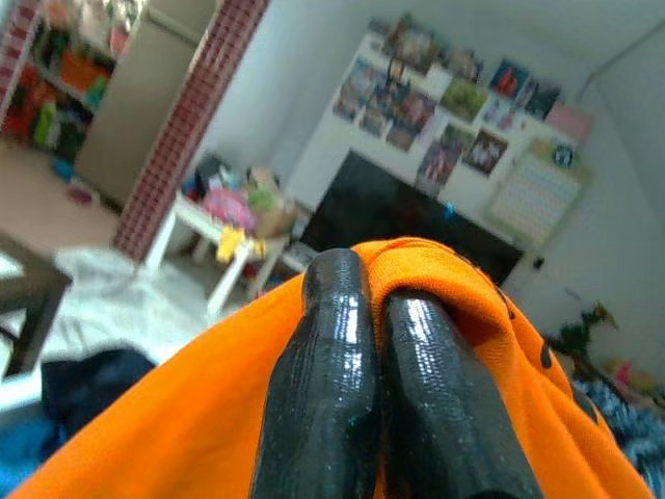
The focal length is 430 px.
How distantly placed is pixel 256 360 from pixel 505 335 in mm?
55

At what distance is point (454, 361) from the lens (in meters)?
0.061

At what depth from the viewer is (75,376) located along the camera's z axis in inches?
15.20

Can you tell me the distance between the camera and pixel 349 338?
64 mm

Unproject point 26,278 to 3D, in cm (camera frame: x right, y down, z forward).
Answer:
(-64.3, 6.0, 87.5)

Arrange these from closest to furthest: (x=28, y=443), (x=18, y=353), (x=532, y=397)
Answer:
1. (x=532, y=397)
2. (x=28, y=443)
3. (x=18, y=353)

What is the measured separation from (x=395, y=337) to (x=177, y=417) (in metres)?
0.058

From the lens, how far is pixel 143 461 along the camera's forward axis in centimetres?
9.3

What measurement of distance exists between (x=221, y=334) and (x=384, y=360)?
0.176 feet

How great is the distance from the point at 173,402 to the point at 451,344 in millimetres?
67

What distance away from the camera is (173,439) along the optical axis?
0.308 feet

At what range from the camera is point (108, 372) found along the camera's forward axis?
0.381 meters

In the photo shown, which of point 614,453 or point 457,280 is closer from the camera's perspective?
point 457,280

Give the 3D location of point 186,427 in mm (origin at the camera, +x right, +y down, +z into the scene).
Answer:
(-34, 40, 95)

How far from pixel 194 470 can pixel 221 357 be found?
25 millimetres

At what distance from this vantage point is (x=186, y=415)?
95 mm

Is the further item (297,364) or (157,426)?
(157,426)

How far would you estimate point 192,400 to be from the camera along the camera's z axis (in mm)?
96

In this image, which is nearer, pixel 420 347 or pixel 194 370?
pixel 420 347

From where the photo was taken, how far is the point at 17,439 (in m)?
0.378

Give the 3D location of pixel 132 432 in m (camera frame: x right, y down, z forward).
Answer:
(-0.046, 0.041, 0.094)

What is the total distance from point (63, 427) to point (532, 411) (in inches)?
17.61

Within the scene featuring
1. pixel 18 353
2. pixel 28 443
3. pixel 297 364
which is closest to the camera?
pixel 297 364
